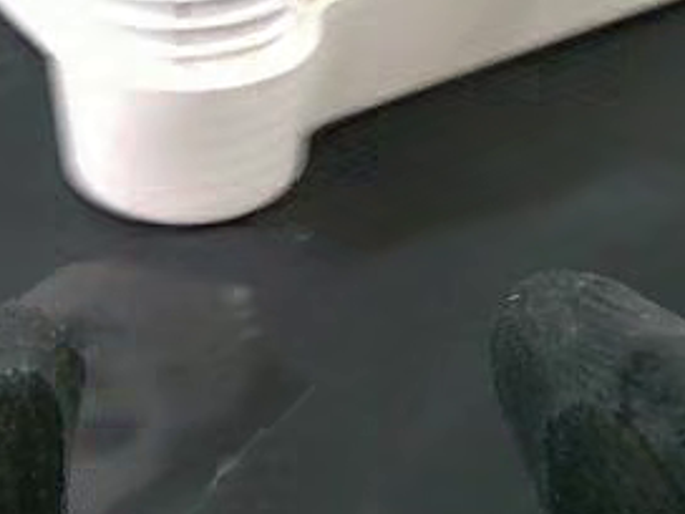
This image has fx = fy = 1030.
Question: Tell me if the spot at 33,321 is farther away than the spot at 441,275.
1. Yes 2. No
Answer: 2.

Question: What's the camera's distance to the spot at 91,102?
1. 20.5 cm 2. 37.2 cm 3. 11.3 cm 4. 67.6 cm
Answer: 1.

Question: From the threaded white socket at 180,61, how far is the spot at 389,293?
1. 11.9 cm 2. 6.4 cm 3. 3.4 cm
Answer: 2.

Question: How far away from the viewer does the spot at 363,379 sit?
1. 2.5 cm 2. 5.0 cm 3. 9.9 cm 4. 19.8 cm
Answer: 4.

